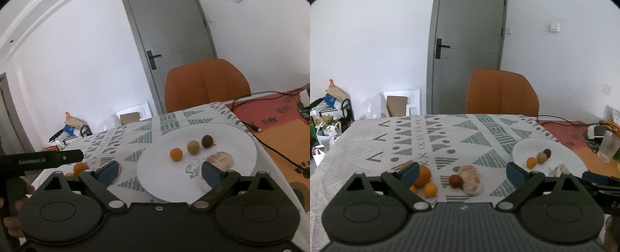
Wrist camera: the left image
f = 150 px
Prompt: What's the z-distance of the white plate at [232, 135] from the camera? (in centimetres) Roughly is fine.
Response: 25

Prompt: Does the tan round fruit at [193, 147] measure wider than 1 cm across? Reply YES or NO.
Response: YES

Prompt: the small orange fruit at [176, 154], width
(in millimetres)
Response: 25

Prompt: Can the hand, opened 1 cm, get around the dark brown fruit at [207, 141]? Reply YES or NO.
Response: NO

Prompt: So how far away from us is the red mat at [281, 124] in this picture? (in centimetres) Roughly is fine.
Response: 27

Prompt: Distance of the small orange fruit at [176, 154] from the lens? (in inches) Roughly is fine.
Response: 11

